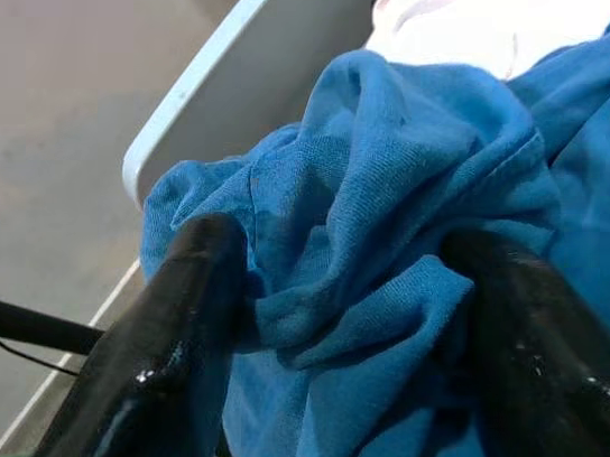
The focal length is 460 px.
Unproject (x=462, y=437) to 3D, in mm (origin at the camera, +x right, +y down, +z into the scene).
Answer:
(29, 38, 83)

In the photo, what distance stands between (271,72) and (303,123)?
20.6cm

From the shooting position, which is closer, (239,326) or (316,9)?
(239,326)

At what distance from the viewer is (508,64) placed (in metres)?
0.176

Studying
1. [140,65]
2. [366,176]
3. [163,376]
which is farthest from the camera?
[140,65]

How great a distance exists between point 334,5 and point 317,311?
27.4cm

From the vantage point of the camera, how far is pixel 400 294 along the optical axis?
0.080 metres

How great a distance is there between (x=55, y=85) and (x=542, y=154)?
2.954 feet

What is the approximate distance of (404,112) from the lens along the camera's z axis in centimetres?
9.4

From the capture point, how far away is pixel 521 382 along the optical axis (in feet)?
0.210

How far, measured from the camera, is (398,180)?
8.1cm

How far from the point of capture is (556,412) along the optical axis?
0.192 ft

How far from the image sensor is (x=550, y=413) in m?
0.059

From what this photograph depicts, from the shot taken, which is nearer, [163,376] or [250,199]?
[163,376]

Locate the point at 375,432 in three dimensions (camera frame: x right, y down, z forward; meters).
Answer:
(0.013, 0.037, 0.082)

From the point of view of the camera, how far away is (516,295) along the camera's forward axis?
6.9 cm

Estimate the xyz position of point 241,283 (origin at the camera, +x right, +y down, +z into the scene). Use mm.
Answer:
(-13, 11, 94)

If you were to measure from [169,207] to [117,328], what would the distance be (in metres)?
0.069

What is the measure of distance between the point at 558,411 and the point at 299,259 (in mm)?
55

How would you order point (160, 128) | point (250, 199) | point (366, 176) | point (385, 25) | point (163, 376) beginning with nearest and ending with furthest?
point (163, 376) → point (366, 176) → point (250, 199) → point (385, 25) → point (160, 128)

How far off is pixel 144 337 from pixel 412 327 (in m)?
0.044

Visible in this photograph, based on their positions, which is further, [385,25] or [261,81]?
[261,81]

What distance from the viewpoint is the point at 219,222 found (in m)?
0.096
